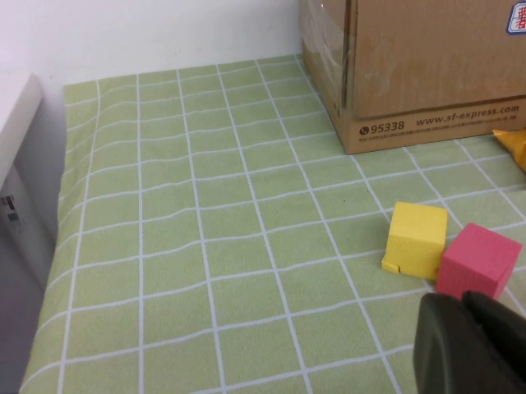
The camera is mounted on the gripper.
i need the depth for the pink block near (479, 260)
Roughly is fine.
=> ~32 cm
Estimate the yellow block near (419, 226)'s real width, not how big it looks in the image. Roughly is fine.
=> ~4 cm
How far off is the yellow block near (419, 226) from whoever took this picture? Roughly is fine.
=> ~34 cm
